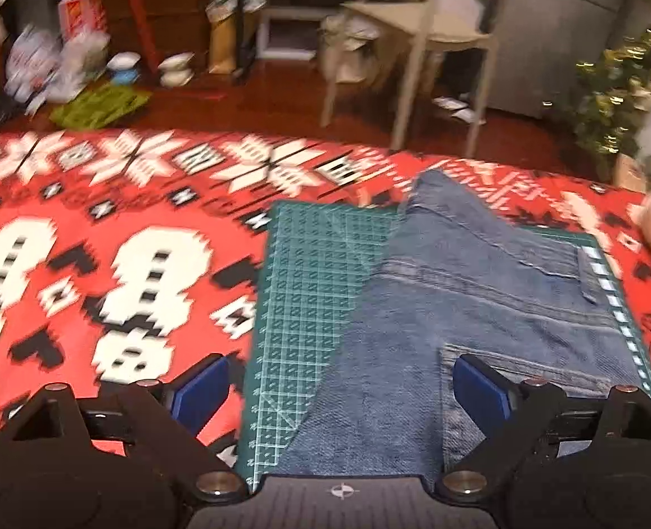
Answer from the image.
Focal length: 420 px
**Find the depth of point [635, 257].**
33.5 centimeters.

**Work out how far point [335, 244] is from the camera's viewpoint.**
30.4 centimeters.

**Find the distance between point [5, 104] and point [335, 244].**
189.7 centimeters.

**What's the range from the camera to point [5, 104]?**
134.3 centimeters.

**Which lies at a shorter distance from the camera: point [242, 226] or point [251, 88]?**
Point [242, 226].

